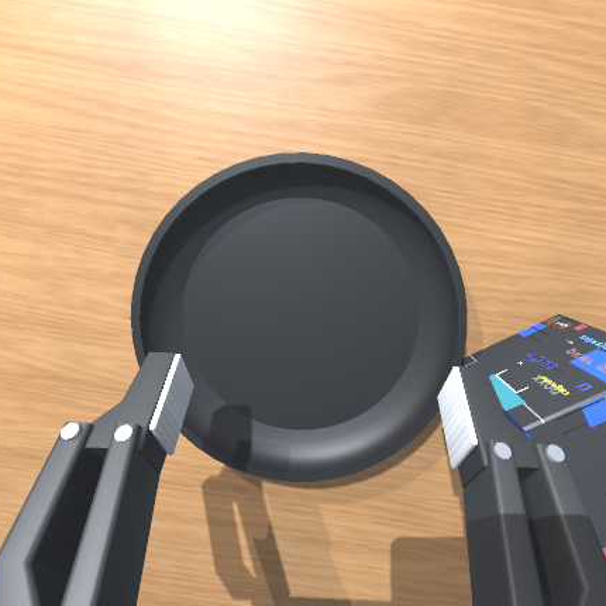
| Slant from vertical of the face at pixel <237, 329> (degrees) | 90 |
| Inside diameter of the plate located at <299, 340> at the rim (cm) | 14 |
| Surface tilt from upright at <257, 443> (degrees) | 55 |
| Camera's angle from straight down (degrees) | 12 |
